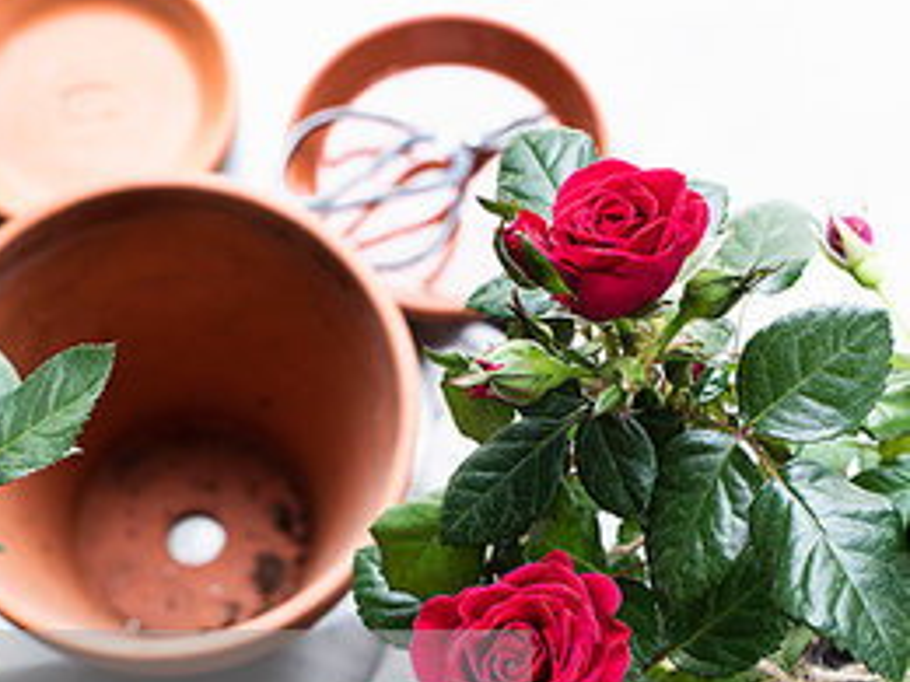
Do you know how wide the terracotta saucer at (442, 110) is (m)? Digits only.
0.114
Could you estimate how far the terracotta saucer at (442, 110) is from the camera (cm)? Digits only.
102.4
